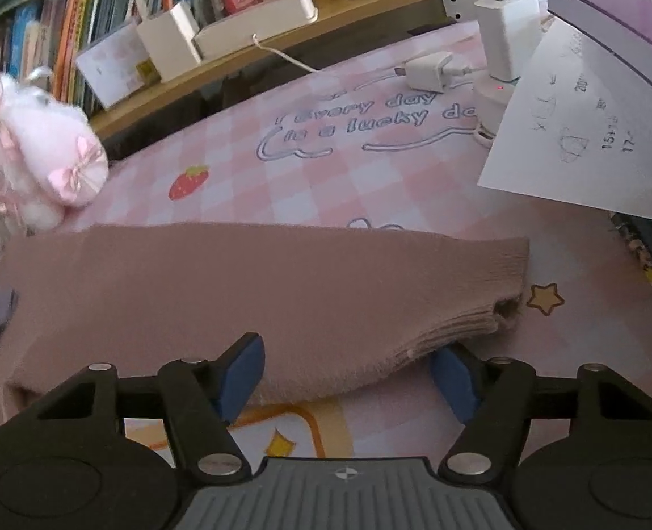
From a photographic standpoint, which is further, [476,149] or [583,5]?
[476,149]

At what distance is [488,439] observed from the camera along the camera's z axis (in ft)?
0.203

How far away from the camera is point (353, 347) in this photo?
0.157 metres

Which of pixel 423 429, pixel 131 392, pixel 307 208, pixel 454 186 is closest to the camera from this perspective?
pixel 131 392

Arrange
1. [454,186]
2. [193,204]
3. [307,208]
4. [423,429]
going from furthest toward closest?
1. [193,204]
2. [307,208]
3. [454,186]
4. [423,429]

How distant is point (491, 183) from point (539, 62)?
0.070 metres

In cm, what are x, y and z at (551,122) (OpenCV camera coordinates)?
(9.4, -5.8, 15.2)

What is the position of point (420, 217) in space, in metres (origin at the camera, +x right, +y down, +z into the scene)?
(0.048, -0.024, 0.212)

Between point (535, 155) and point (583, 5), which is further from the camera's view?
point (535, 155)

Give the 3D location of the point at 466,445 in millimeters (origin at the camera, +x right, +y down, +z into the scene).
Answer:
(22, 29, 61)

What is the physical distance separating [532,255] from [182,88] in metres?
0.366

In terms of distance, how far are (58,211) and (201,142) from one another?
6.55 inches

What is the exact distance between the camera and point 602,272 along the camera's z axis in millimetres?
154

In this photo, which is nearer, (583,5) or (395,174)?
(583,5)

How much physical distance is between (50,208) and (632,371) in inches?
18.04

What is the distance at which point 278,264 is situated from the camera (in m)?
0.189

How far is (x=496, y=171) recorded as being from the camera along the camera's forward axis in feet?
0.552

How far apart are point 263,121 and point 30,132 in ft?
0.737

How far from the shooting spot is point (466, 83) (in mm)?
273

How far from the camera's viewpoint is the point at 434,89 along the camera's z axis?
0.277m

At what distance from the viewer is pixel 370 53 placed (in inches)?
14.21

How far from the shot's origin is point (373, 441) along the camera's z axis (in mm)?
149

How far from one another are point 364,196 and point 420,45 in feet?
0.637
